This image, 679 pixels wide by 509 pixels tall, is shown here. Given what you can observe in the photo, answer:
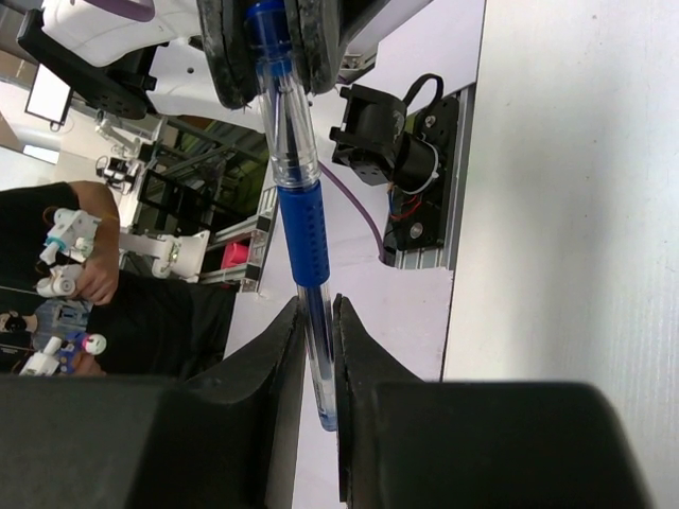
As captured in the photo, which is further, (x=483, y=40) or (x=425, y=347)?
(x=483, y=40)

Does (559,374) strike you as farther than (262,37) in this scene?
Yes

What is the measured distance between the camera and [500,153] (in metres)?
0.45

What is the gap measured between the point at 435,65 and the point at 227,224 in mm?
2696

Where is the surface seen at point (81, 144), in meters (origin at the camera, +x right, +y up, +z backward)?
(-1.878, 0.843, -2.984)

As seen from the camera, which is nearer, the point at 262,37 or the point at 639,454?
the point at 262,37

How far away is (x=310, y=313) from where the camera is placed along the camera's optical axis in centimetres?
11.8

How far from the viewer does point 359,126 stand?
0.42 meters

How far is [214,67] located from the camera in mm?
72

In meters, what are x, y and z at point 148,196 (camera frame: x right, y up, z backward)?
(-1.126, 0.377, -2.427)

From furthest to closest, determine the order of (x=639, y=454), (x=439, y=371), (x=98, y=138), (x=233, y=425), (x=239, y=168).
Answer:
(x=239, y=168) > (x=98, y=138) > (x=439, y=371) > (x=639, y=454) > (x=233, y=425)

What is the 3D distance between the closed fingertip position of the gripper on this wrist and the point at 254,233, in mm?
783

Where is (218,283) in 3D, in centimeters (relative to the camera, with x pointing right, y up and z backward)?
(-29.9, -5.6, -102.1)

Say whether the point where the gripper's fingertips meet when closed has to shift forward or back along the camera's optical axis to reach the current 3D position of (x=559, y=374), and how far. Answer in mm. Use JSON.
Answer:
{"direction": "forward", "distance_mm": 185}

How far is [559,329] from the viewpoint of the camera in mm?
344

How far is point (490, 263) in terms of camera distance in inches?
16.41

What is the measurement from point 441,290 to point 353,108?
214mm

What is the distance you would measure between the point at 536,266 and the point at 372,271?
232 mm

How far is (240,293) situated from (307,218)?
0.86 meters

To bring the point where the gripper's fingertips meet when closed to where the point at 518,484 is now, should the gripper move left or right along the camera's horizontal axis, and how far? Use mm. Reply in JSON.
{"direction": "right", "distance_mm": 19}

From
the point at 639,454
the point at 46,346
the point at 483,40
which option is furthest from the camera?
the point at 46,346

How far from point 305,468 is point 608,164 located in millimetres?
507

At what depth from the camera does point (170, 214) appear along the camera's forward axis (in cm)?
244.6

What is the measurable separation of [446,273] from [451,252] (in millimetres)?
24

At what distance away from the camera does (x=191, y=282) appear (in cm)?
108.9

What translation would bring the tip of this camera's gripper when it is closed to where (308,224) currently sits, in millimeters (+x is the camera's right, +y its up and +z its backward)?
(-1, 25, 51)

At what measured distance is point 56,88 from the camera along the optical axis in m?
2.32
